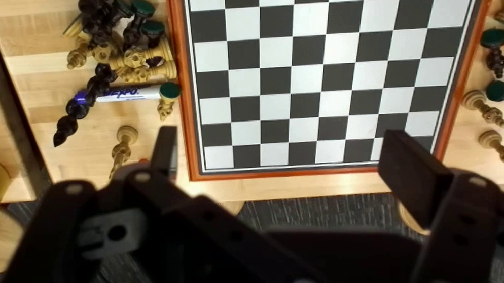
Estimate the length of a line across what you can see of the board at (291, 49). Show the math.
Physical span ≈ 36.2 cm
Opposite edges: (176, 49), (470, 49)
Span in the image = 470 - 176 = 294 px
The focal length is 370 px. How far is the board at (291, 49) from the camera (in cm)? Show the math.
Distance = focal length × physical span / span in the image = 370 × 36.2 / 294 = 45.6 cm
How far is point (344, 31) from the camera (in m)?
0.447
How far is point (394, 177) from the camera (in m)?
0.148
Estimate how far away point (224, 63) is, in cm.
46.5
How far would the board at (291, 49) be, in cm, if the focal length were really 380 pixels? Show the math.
Distance = focal length × physical span / span in the image = 380 × 36.2 / 294 = 46.8 cm
